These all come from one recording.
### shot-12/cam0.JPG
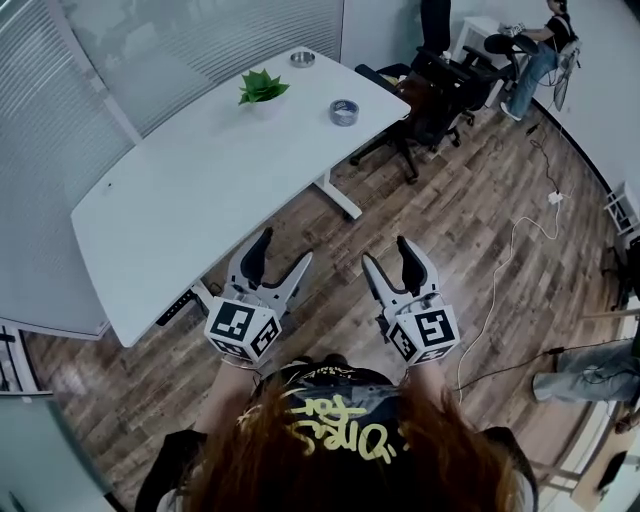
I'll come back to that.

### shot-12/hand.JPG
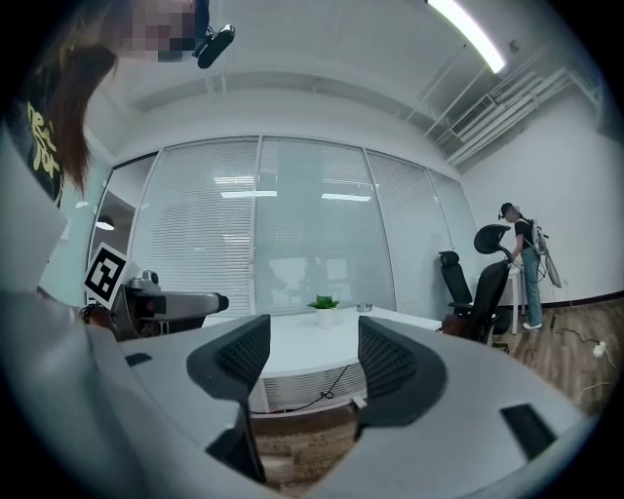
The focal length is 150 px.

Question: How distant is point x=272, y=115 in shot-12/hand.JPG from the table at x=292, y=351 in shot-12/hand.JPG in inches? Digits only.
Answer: 80.8

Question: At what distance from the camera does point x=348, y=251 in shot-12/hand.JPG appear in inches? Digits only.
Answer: 43.4

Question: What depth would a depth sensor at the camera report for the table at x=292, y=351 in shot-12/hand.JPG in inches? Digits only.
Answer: 16.7

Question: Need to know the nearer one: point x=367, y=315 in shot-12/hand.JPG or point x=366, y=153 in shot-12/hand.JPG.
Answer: point x=367, y=315 in shot-12/hand.JPG

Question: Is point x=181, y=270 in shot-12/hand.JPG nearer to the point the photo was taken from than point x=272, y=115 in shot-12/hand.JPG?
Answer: yes

